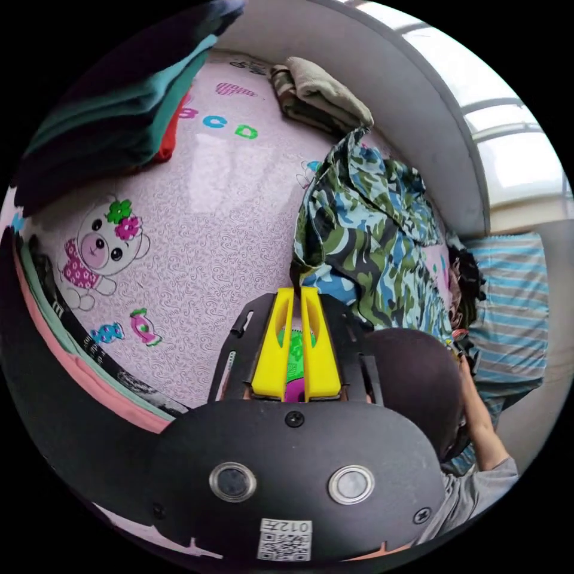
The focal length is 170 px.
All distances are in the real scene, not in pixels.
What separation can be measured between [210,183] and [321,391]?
10.45 inches

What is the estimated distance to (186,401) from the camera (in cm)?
15.8

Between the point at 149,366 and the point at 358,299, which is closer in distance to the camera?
the point at 149,366

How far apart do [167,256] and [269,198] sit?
0.168 metres

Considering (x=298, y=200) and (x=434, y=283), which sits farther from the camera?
(x=434, y=283)

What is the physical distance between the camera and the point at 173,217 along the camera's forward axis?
169mm

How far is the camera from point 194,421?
1.68 inches

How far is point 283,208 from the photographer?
24.8 cm

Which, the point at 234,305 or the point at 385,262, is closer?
the point at 234,305

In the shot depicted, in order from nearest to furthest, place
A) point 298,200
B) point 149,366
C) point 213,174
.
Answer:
1. point 149,366
2. point 213,174
3. point 298,200

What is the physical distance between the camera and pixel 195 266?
0.182 metres

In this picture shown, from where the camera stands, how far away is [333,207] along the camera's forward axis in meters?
0.281

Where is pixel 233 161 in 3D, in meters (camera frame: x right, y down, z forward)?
(-0.088, -0.207, 0.211)

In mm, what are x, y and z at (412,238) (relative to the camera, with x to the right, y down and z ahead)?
(373, -162, 412)

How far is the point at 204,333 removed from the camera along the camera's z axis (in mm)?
182

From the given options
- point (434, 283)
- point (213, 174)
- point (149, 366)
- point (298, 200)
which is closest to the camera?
point (149, 366)

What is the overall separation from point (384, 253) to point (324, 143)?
312 mm

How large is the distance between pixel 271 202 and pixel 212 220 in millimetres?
96

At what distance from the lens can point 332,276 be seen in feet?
0.848

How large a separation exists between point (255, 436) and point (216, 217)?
22.9cm

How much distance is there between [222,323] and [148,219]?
161mm

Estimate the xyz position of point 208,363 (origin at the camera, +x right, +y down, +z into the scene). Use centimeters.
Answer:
(-9.7, 8.6, 17.9)

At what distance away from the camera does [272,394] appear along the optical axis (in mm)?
62
